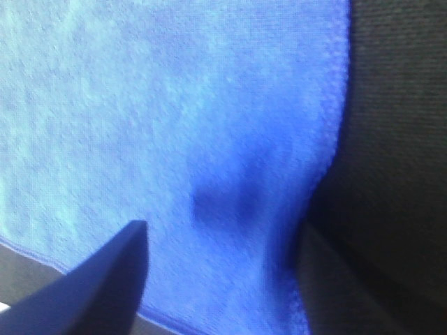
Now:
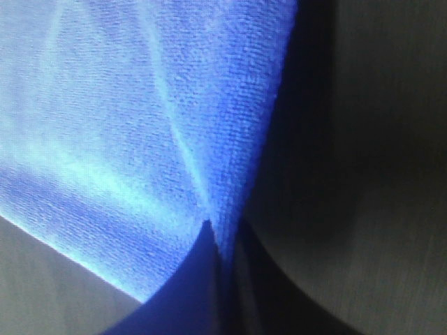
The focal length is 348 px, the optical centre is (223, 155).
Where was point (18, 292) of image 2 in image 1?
out of view
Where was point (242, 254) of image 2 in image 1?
on the gripper
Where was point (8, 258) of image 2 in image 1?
out of view
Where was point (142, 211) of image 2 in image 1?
out of view
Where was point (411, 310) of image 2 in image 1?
out of view
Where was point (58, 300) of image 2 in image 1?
out of view
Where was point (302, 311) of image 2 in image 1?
on the gripper
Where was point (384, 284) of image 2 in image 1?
out of view
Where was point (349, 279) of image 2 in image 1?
out of view
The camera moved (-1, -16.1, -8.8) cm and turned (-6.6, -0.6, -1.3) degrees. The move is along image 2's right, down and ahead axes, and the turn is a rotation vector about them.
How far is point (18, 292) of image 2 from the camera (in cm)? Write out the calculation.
In image 1: out of view, so can't triangulate
Depth ≈ 29.1 cm
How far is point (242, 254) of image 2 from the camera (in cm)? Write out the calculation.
In image 1: it moves with the camera, so can't triangulate
Depth ≈ 9.2 cm
